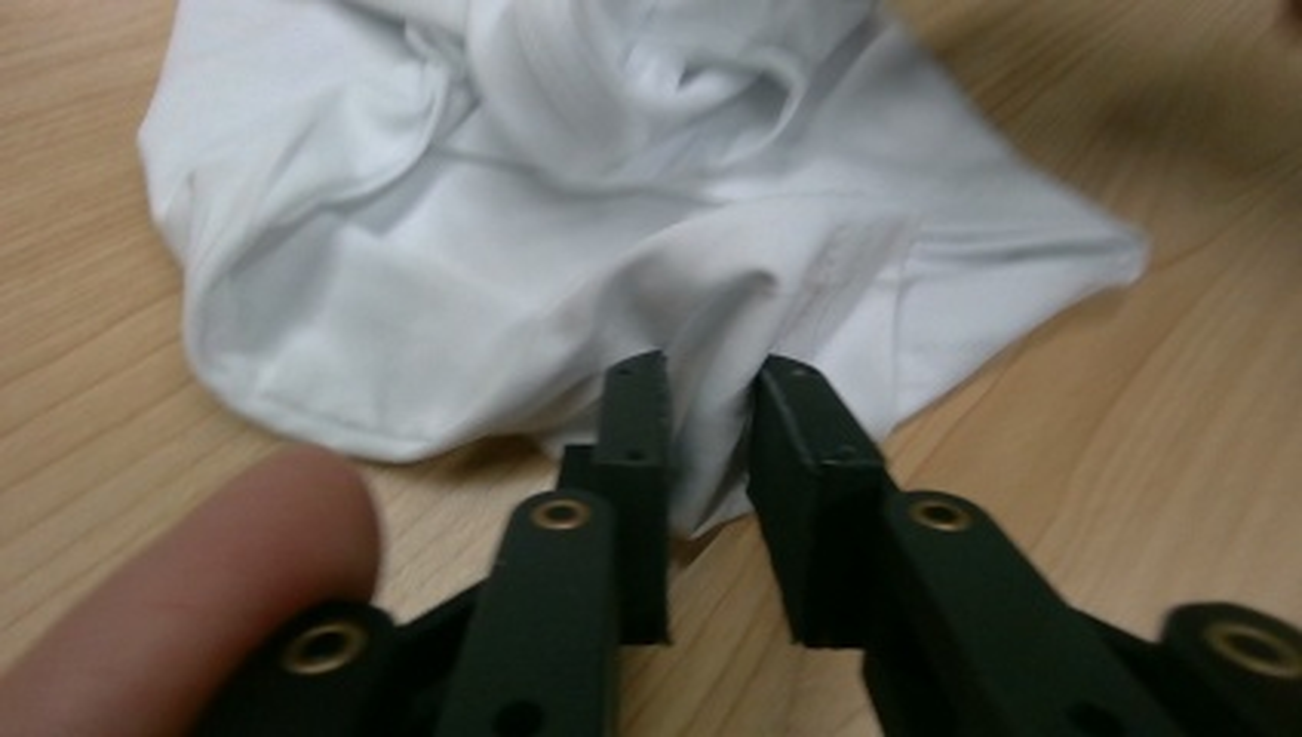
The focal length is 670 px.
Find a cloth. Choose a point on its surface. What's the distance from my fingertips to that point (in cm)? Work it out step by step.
Where the fingertips would meet: pixel (708, 413), depth ≈ 11.4 cm
Cloth: pixel (508, 216), depth ≈ 12.2 cm
Forward = object depth − fingertip depth = 12.2 − 11.4 = 0.8 cm
Right of the fingertips ≈ -3.6 cm
Down from the fingertips ≈ -3.5 cm
Distance = √(forward² + right² + down²) = √(0.8² + (-3.6)² + (-3.5)²) = 5.1 cm
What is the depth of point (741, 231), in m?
0.097
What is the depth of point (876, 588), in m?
0.070
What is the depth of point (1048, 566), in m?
0.113
